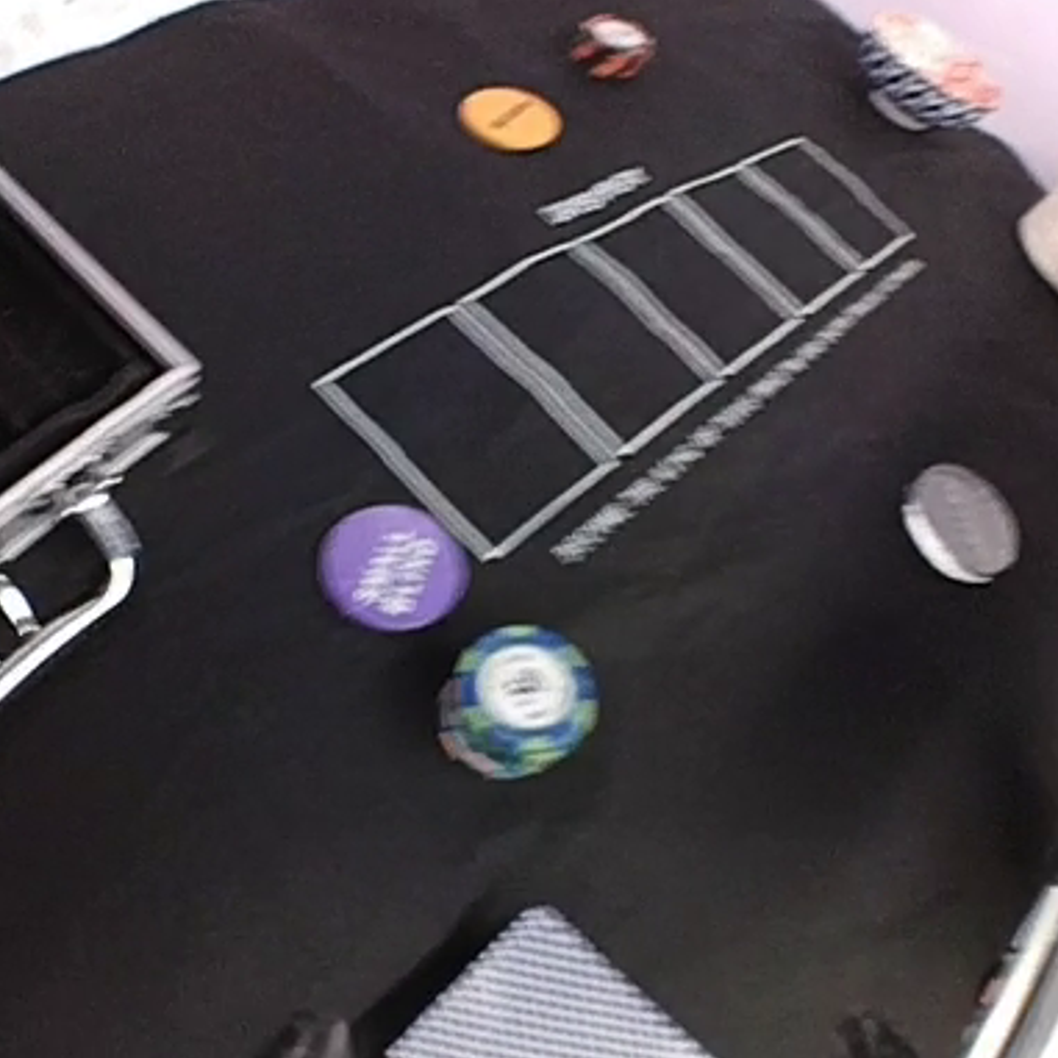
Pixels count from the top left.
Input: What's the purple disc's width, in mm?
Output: 48
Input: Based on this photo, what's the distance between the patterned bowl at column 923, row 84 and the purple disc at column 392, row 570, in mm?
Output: 521
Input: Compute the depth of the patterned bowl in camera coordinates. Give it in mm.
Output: 569
